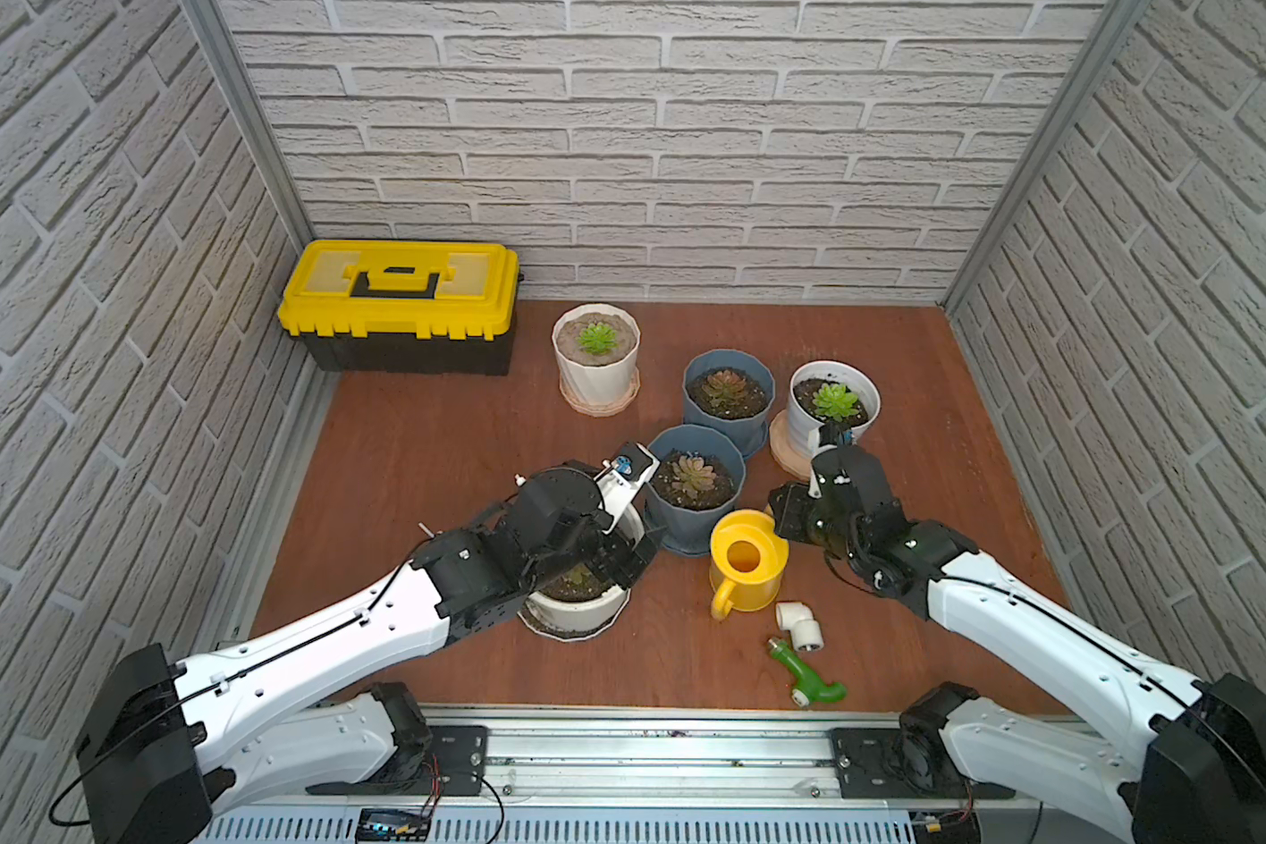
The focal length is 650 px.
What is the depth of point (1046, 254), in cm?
100.6
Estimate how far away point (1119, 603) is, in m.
0.86
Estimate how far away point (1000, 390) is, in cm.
111.9
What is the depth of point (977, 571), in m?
0.57
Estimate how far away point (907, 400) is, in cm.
109.8
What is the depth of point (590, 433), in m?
1.05
